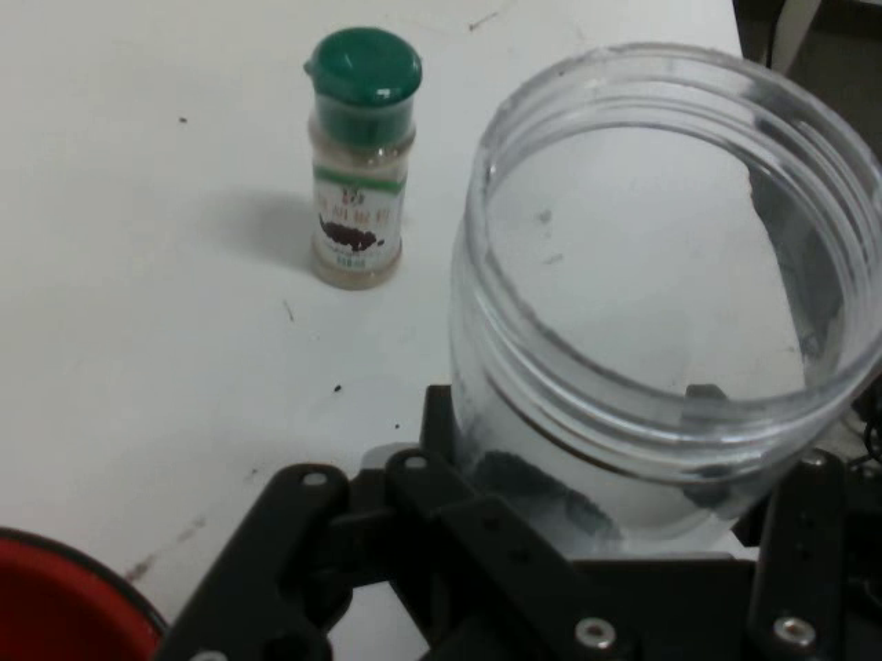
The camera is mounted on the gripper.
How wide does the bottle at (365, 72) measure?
around 0.033 metres
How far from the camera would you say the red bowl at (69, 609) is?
around 0.220 metres
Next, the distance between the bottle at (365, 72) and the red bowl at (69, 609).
around 0.180 metres
